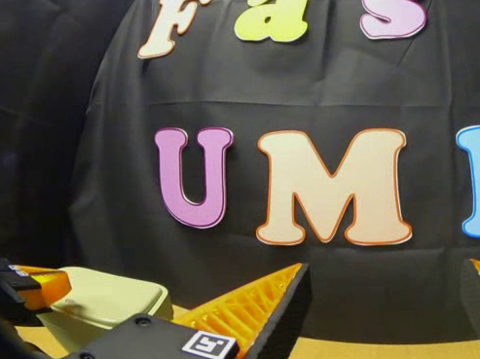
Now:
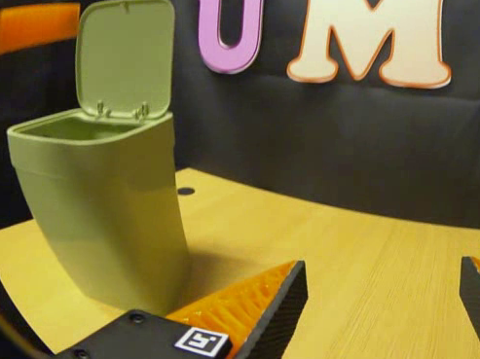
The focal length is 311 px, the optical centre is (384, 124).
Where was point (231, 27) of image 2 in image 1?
[194, 184]
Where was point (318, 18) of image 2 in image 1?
[281, 185]
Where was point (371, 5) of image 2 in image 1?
[330, 171]
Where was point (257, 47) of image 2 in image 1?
[223, 207]
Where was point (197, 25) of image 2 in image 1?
[158, 174]
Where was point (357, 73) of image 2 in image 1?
[324, 237]
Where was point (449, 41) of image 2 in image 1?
[406, 198]
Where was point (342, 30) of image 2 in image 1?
[305, 197]
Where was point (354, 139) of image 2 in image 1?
[329, 291]
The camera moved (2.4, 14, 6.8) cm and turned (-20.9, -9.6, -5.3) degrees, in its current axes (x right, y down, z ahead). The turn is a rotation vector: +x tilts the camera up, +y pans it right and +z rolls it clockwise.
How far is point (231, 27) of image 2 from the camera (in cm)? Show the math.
Match in image 1: (194, 184)
Lens distortion: too large to triangulate
Depth by eye ≈ 69.6 cm
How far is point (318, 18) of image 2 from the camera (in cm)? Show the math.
Match in image 1: (281, 185)
Lens distortion: too large to triangulate
Depth by eye ≈ 65.1 cm
